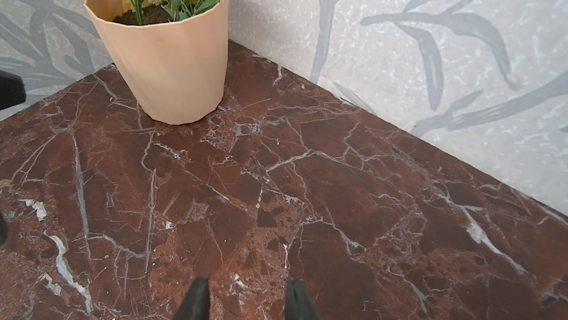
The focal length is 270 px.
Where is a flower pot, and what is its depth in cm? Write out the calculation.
Location: (169, 58)
Opposite edges: (103, 43), (226, 62)
Apparent span = sqrt((226 - 103)**2 + (62 - 43)**2) = 124 px
True span ~ 17.2 cm
Depth = focal length * true span / apparent span = 270 * 17.2 / 124 = 37.5 cm
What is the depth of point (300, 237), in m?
0.351
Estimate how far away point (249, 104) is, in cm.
50.7
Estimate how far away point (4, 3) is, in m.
0.472
